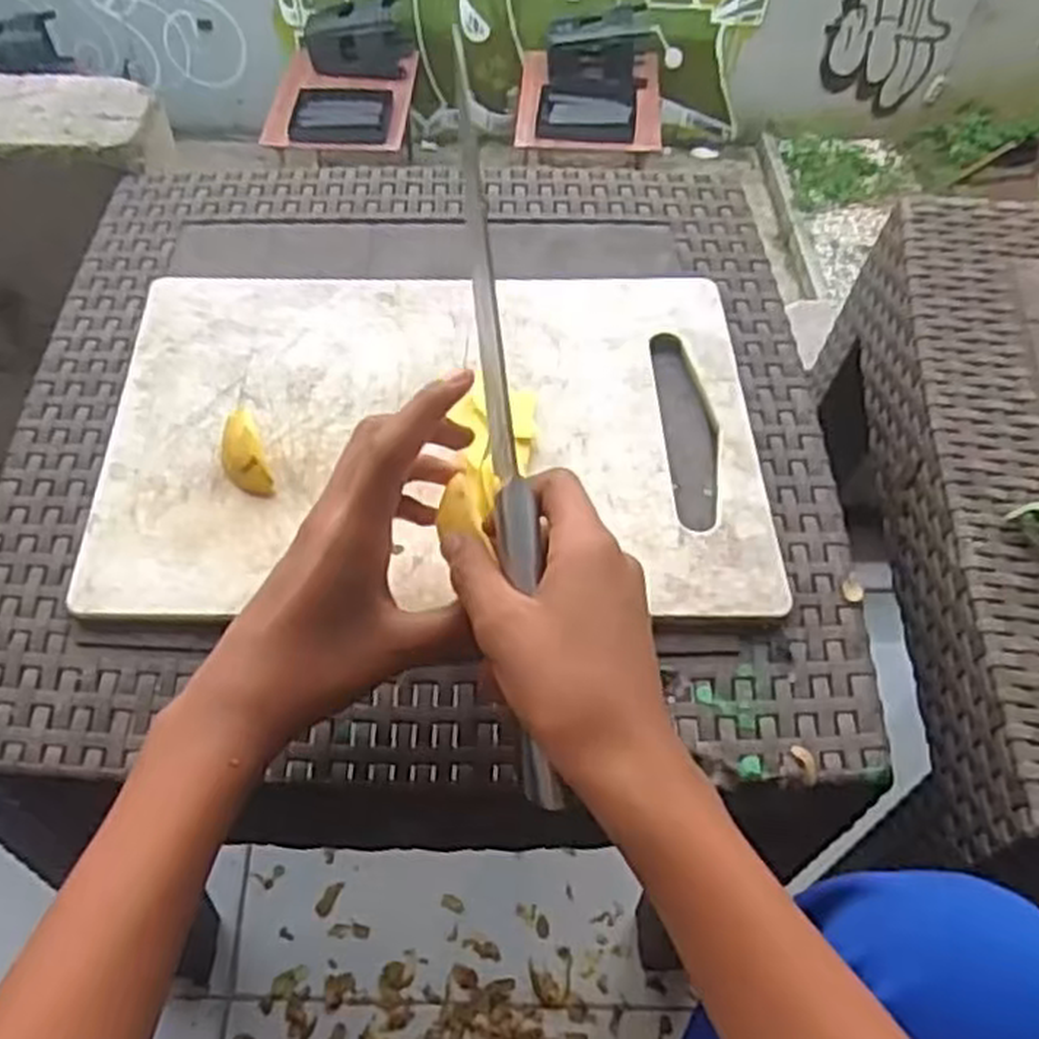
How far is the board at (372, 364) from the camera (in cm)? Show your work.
Edge pixels: (66, 586), (791, 586)
Real size ~ 39.4 cm
Apparent size = 791 - 66 = 725 px
Focal length ~ 950 px
Distance = focal length * real size / apparent size = 950 * 39.4 / 725 = 51.6 cm
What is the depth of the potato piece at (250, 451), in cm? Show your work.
Edge pixels: (237, 407), (262, 498)
Real size ~ 4.9 cm
Apparent size = sqrt((262 - 237)**2 + (498 - 407)**2) = 94 px
Distance = focal length * real size / apparent size = 950 * 4.9 / 94 = 49.5 cm
